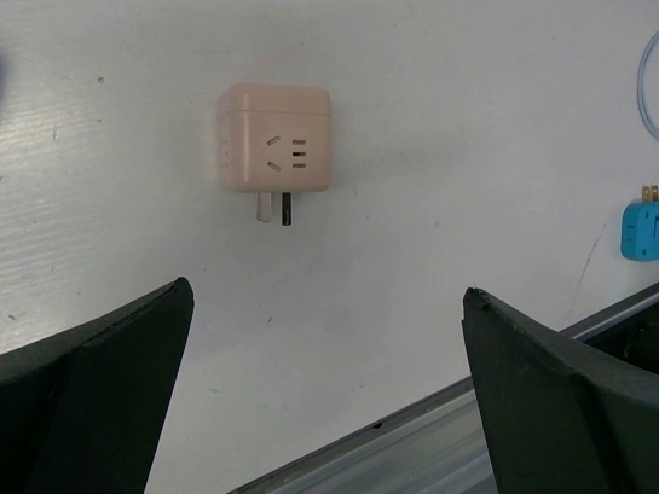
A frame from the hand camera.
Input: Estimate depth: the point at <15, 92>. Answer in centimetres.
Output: 25.4 cm.
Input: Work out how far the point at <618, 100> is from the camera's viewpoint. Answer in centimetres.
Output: 42.2 cm.
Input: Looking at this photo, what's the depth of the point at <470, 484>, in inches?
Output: 16.3 in.
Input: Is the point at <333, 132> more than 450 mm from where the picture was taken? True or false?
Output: False.
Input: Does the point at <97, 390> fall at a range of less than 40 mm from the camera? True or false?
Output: False.
